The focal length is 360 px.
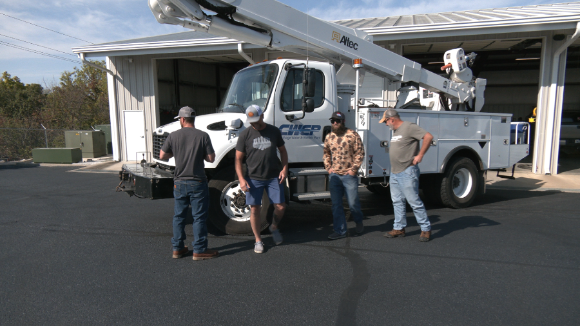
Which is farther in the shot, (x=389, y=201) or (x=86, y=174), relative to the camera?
(x=86, y=174)

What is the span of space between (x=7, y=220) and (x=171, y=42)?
8248 mm

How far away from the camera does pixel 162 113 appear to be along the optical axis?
16859 millimetres

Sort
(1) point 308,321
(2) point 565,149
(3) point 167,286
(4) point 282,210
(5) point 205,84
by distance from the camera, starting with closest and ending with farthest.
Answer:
1. (1) point 308,321
2. (3) point 167,286
3. (4) point 282,210
4. (2) point 565,149
5. (5) point 205,84

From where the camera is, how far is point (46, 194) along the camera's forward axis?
8.48 meters

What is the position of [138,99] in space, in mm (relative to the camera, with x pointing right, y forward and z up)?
(-6041, 14312, 2527)

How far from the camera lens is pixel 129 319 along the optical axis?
3002mm

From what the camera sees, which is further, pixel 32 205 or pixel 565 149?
pixel 565 149

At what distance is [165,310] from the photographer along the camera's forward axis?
10.3 ft

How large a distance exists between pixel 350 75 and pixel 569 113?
15457 millimetres

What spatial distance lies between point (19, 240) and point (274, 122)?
395cm

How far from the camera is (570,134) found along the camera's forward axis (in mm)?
15828

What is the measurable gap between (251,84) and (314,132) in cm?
124

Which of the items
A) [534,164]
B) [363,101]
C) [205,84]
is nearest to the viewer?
[363,101]

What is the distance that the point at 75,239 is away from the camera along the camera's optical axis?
16.8ft

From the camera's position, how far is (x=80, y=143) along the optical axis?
17.0 metres

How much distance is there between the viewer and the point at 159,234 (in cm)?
534

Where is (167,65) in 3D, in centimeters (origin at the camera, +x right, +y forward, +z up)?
(-597, 1758, 477)

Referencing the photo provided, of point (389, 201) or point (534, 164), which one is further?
point (534, 164)

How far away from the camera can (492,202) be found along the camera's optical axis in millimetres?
7730

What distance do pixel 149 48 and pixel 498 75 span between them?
20.7 metres

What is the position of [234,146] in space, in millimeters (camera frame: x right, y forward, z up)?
(-766, 4996, 228)

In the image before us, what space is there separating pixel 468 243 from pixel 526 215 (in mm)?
2486
